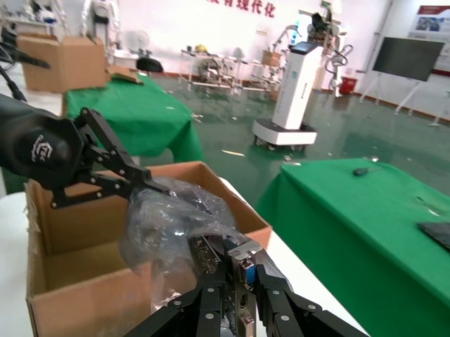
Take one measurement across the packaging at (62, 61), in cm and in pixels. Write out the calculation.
Actual size ≈ 24.3 cm
Opposite edges: (62, 41), (62, 92)
Size in pixels = 92 − 41 = 51 px
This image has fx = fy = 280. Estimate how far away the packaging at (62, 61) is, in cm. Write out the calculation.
Distance = focal length × actual size ÷ size in pixels = 280 × 24.3 ÷ 51 = 133.4 cm
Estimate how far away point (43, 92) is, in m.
1.376
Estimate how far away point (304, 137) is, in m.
3.127
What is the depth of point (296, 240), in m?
1.001
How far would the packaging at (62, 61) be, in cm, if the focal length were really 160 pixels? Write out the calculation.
Distance = focal length × actual size ÷ size in pixels = 160 × 24.3 ÷ 51 = 76.2 cm
